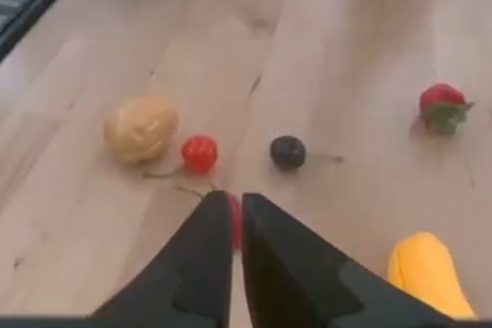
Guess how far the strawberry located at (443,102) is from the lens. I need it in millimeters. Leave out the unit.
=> 366
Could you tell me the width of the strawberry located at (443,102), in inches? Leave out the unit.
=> 1.3
